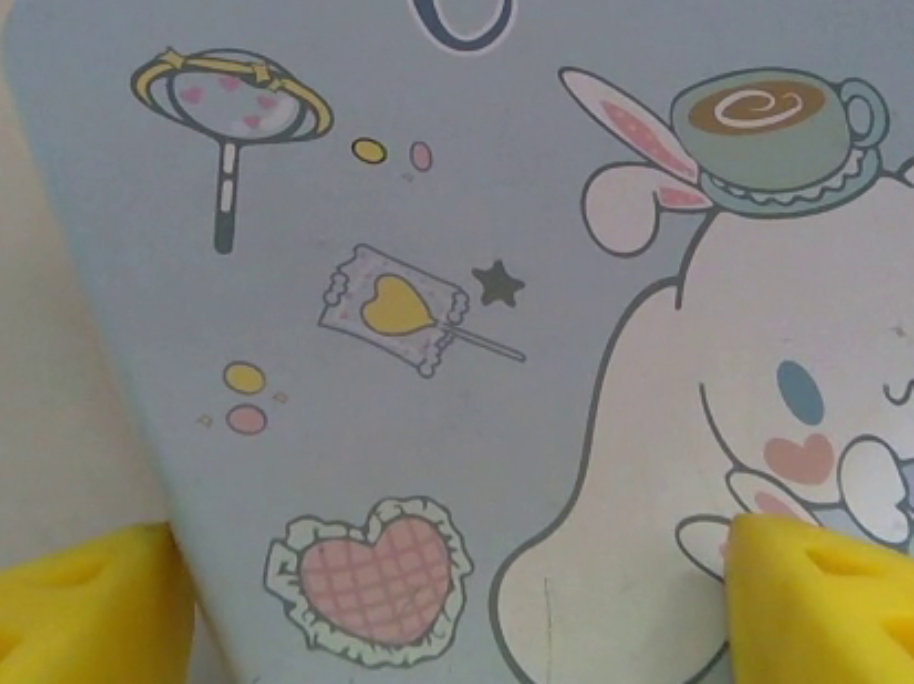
What vertical jog, in the gripper's own frame, puts the fingertips in line with the Cinnamoroll tin @ (461,160) (m)? Digits only. Count down as positive.
Answer: -0.036
Compute the distance along the gripper's forward axis from the finger tips to the Cinnamoroll tin @ (461,160). In m, please. Digits only.
Answer: 0.029
